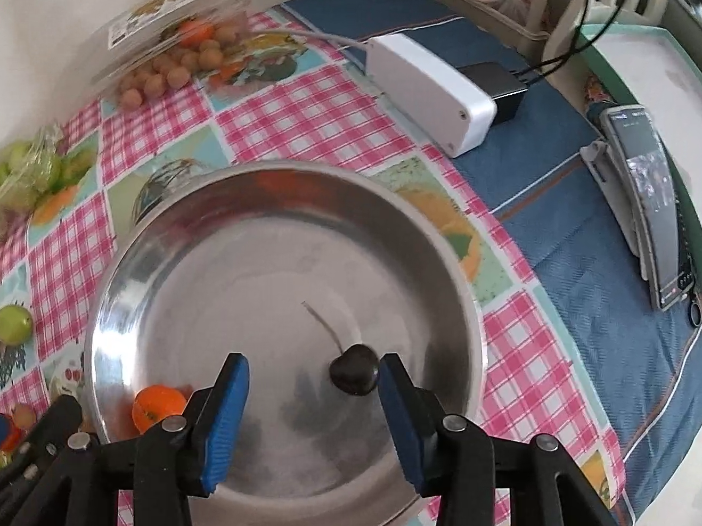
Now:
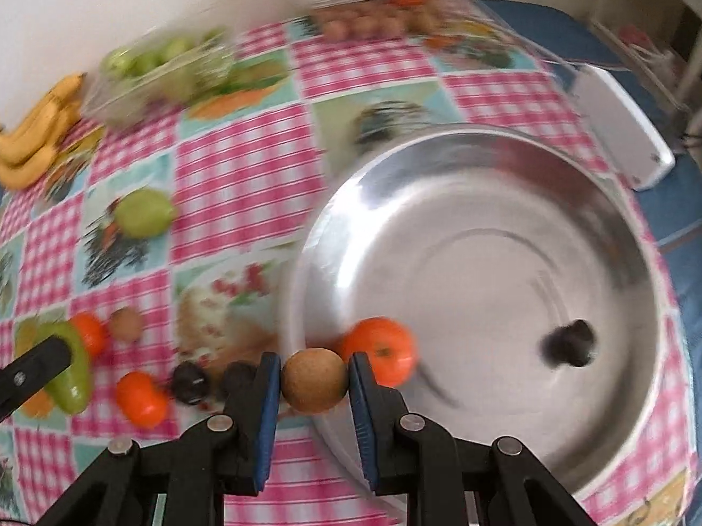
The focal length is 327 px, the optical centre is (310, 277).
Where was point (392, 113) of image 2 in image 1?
[167, 176]
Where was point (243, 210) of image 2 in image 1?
[72, 306]
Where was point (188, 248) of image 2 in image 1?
[46, 346]
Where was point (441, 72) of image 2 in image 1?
[215, 112]
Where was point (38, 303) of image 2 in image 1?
out of view
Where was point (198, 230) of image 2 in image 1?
[49, 330]
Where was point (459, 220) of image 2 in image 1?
[221, 271]
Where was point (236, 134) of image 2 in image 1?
[61, 236]
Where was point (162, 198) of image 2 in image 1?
[21, 309]
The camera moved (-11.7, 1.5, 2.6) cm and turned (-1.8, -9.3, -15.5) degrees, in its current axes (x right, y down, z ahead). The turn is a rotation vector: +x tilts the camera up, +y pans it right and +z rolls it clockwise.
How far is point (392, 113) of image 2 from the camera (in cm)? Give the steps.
Match in image 1: (167, 176)
Lens distortion: too large to triangulate
Depth by eye ≈ 23.2 cm
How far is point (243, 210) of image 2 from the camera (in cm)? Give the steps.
Match in image 1: (72, 306)
Lens distortion: too large to triangulate
Depth by eye ≈ 23.2 cm
